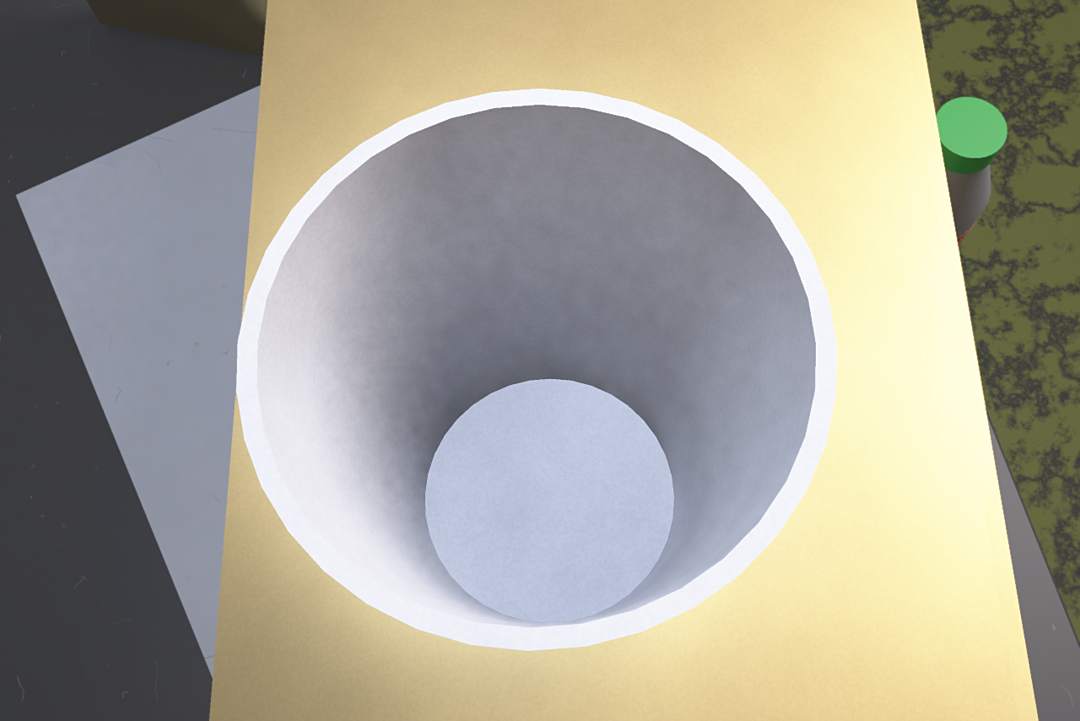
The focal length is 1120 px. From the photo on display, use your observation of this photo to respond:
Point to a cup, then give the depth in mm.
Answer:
(537,369), 258 mm

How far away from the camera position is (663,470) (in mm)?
254

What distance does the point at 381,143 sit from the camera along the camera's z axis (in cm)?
17.9

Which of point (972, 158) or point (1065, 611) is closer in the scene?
point (972, 158)

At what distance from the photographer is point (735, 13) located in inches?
11.90

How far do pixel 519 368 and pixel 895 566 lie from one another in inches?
3.72

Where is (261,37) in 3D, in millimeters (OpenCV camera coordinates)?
(-163, -189, 659)

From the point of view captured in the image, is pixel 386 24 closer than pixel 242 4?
Yes

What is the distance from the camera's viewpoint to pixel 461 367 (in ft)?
0.80

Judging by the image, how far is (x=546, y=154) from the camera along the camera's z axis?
0.19 m

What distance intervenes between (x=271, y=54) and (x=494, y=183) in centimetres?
13.3

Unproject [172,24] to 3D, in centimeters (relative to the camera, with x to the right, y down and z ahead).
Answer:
(-21.9, -20.0, 67.1)

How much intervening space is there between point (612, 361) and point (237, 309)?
1.365 feet

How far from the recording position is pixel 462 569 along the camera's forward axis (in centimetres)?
24.7

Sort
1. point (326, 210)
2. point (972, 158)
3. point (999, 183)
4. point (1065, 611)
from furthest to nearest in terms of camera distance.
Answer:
point (999, 183), point (1065, 611), point (972, 158), point (326, 210)

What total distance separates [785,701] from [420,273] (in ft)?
0.39

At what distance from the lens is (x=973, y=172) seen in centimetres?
48.1

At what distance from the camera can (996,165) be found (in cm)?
160.3
